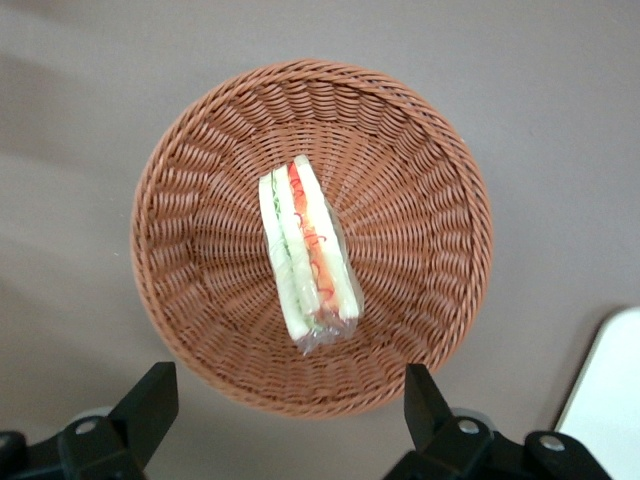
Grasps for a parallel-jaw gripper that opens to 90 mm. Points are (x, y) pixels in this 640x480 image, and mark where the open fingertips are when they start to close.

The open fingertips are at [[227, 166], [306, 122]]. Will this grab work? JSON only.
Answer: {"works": false, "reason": "misses"}

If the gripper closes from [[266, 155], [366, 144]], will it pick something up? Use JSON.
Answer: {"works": false, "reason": "slips"}

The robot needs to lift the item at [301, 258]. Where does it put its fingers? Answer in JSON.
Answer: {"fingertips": [[257, 267], [351, 225]]}

